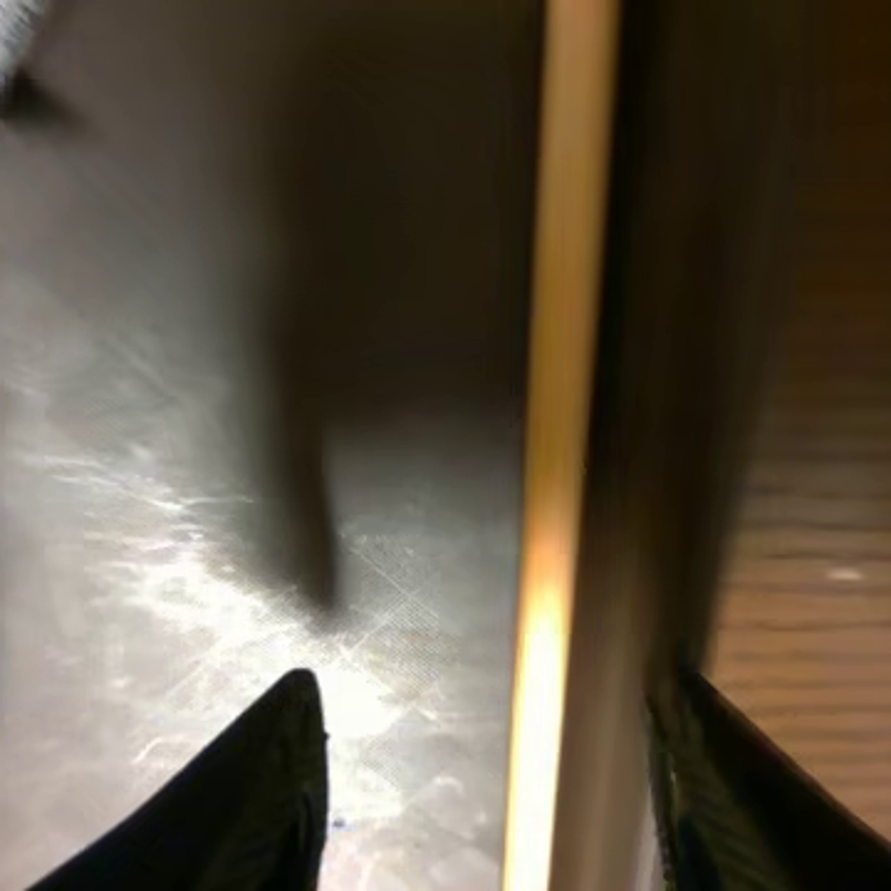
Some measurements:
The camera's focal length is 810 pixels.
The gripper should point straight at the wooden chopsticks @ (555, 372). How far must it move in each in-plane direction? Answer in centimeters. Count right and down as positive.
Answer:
[0.9, -4.1]
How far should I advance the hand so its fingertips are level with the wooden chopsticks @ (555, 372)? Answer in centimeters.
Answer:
1.3
